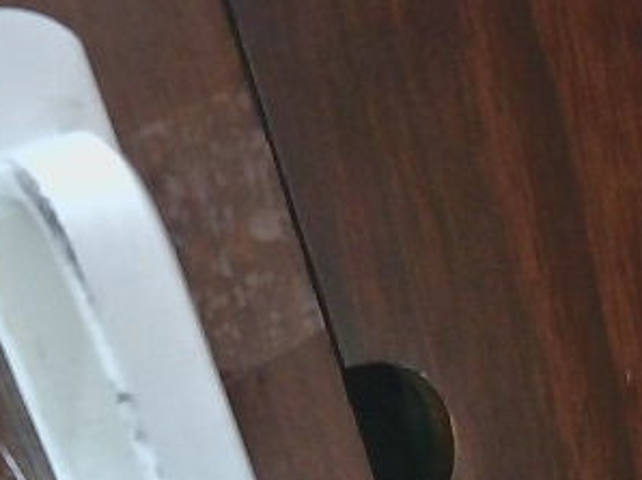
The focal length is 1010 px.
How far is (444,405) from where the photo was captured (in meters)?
0.202

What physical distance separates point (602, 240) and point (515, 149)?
2.9 cm

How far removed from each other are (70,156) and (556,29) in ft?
0.364

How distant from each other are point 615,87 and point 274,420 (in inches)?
3.89

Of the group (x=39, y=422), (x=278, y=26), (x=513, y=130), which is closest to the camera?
(x=39, y=422)

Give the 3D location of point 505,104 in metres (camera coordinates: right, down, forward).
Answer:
(0.036, -0.026, 0.203)

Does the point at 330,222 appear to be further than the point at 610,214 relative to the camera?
No

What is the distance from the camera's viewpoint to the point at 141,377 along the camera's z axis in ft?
0.441

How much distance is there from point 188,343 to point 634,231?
119mm

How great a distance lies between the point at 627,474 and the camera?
8.81 inches

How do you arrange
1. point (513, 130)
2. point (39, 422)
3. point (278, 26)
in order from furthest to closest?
point (513, 130) > point (278, 26) > point (39, 422)

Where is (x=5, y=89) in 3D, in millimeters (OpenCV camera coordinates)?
(-49, -24, 155)

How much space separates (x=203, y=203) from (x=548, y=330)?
0.080 metres

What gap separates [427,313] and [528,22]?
0.061 m

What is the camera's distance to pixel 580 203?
0.699 ft

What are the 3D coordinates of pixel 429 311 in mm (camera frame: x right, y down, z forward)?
(21, 14, 199)

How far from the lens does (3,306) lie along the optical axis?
0.156 m

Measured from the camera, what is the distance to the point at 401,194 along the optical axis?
19.4 centimetres

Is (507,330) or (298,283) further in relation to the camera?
(507,330)

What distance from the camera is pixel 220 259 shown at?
0.178m

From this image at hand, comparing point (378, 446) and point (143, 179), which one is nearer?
point (143, 179)

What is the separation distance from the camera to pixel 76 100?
0.528ft

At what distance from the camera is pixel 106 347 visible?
13.4 cm
